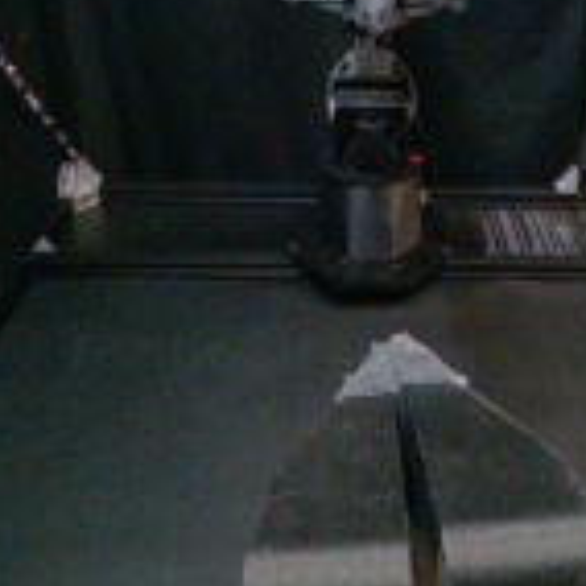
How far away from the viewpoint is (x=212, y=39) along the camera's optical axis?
932mm

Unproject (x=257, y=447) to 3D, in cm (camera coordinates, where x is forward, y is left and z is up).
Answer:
(59.1, 3.0, -10.4)

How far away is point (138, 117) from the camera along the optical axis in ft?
3.224

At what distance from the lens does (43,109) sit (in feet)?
2.897

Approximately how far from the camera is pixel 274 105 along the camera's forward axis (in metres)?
0.957

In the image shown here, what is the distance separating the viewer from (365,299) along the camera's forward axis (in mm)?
755

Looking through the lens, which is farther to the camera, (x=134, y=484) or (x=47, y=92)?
(x=47, y=92)

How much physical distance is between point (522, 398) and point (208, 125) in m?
0.566

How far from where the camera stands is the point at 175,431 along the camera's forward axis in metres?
0.614

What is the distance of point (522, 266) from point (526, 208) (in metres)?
0.149

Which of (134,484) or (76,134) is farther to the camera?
(76,134)

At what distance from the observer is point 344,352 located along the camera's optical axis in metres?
0.686

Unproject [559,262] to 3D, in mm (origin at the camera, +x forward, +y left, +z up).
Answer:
(776, -333, 29)

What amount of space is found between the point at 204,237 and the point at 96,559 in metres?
0.414

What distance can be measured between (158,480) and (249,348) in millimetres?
162

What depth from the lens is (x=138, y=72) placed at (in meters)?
0.959

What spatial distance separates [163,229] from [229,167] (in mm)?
152

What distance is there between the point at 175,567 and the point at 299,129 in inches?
22.82

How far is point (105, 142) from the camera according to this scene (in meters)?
0.988

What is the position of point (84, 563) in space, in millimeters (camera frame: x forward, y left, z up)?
(515, 156, -154)
